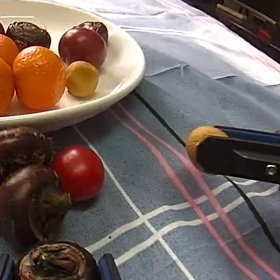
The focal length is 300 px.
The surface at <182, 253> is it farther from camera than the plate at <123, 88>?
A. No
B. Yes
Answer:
A. No
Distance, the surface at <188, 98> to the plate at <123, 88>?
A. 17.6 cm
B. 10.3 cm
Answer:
B. 10.3 cm
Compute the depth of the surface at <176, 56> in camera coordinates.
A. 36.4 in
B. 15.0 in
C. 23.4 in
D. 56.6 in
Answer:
B. 15.0 in
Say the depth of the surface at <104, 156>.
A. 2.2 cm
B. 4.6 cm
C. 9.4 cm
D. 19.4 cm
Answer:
D. 19.4 cm
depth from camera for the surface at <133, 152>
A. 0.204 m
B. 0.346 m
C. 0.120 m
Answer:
A. 0.204 m
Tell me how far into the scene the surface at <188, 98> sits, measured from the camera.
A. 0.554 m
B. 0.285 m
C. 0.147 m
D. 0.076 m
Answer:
B. 0.285 m
